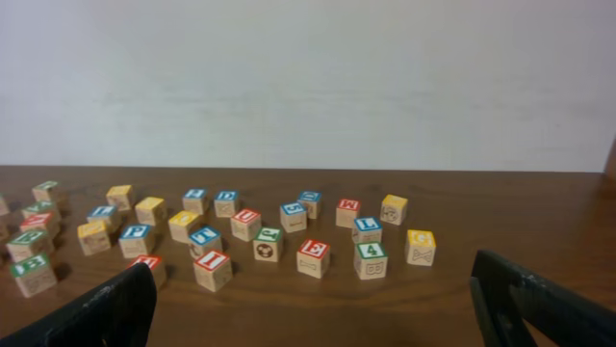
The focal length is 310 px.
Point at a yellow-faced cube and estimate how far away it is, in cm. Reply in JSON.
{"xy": [395, 202], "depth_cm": 45.8}
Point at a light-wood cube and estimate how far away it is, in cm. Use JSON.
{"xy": [313, 253], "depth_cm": 35.7}
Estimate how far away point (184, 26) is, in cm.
54.8
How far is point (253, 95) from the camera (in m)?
0.591
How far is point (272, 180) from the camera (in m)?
0.598
